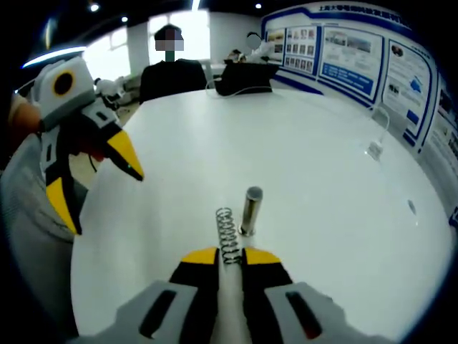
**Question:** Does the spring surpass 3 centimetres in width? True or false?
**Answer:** false

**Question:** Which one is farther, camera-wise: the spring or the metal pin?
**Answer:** the spring

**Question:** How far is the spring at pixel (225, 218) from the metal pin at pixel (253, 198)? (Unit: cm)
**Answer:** ~6.3 centimetres

